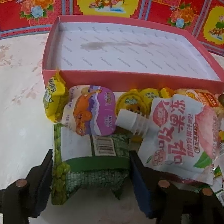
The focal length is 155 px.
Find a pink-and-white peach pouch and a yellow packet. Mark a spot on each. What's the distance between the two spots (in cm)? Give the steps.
Pink-and-white peach pouch: pixel (181, 133), depth ≈ 10.9 cm
Yellow packet: pixel (54, 97), depth ≈ 12.6 cm
Difference in the image plane ≈ 10.7 cm
Depth difference = 12.6 - 10.9 = 1.7 cm
Total distance = sqrt(difference in the image plane^2 + depth difference^2) = sqrt(10.7^2 + 1.7^2) = 10.8 cm
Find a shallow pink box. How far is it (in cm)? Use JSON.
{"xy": [135, 77], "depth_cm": 15.6}
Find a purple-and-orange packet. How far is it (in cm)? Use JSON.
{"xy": [87, 112], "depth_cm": 13.7}
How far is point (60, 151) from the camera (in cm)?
9.9
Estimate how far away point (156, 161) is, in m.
0.099
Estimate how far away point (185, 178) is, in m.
0.092
